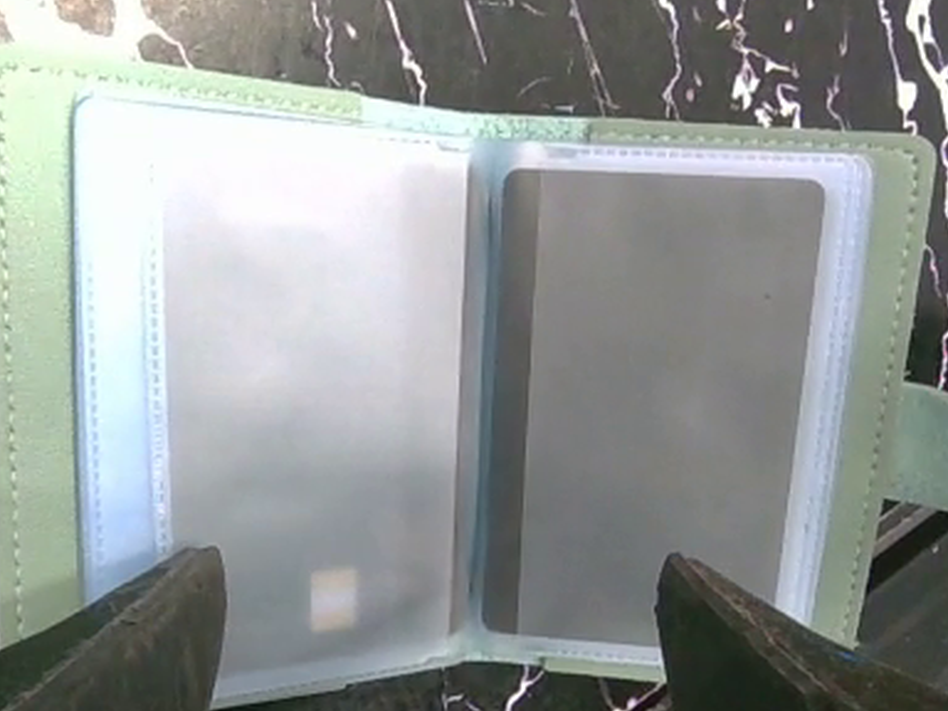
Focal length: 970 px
[request] The card holder at pixel 450,366 or the grey credit card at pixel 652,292: which is more compact in the real world?
A: the grey credit card
B: the card holder
[reply] A: the grey credit card
[request] Where is the grey credit card relative to the card holder at pixel 450,366 in the image, left or right?
A: right
B: left
[reply] A: right
